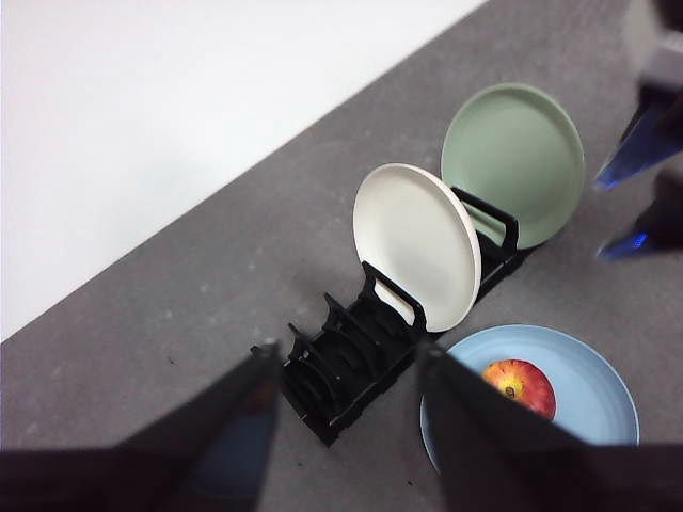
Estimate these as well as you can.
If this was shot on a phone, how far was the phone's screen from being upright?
About 47°
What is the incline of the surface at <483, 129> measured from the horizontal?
About 55°
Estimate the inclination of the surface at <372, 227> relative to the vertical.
About 32°
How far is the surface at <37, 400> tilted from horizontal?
About 0°
